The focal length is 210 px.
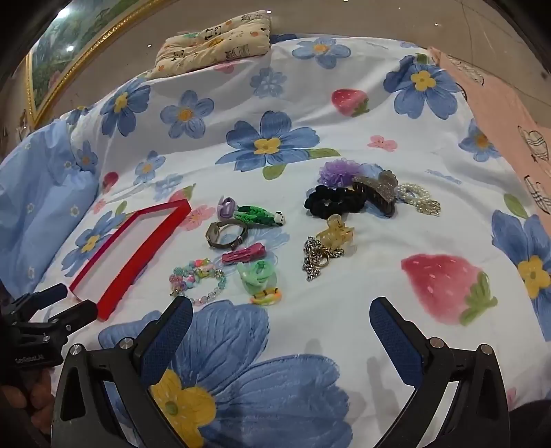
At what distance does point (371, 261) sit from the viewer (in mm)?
218

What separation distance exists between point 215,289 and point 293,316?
10.3cm

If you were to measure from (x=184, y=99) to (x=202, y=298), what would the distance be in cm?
62.2

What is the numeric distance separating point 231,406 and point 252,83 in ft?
2.354

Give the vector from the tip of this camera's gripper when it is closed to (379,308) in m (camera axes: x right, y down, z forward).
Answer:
(0.050, 0.000, -0.034)

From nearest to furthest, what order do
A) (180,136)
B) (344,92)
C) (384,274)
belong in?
(384,274) → (344,92) → (180,136)

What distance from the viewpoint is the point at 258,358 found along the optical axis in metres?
0.154

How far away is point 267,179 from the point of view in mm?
421

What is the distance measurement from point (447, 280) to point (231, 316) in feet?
0.702

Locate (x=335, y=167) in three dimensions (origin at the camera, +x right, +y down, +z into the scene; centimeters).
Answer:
(9.8, -12.3, 35.4)

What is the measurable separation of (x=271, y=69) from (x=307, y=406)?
0.734m

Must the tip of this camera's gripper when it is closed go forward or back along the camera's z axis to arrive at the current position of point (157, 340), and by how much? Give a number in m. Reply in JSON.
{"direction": "back", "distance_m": 0.059}

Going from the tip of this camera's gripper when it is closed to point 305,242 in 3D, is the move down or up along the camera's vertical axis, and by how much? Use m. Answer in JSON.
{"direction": "up", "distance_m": 0.029}

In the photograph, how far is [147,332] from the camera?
7.2 centimetres

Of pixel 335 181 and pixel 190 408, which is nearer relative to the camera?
pixel 190 408

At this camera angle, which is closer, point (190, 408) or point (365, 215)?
point (190, 408)

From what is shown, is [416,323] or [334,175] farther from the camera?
[334,175]

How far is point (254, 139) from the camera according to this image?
1.887 feet

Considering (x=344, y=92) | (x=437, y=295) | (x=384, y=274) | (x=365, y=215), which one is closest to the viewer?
(x=437, y=295)

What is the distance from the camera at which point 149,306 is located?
0.739ft

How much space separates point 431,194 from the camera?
11.43 inches

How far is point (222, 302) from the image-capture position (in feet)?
0.695

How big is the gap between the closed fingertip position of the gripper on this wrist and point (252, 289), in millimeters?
90

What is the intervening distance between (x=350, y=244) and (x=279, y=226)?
0.107m

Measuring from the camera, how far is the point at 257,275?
21.7 centimetres

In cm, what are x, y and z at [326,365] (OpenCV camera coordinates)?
(3.6, 9.9, 13.9)

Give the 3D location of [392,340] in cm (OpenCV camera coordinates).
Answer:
(5.2, 4.8, 7.9)
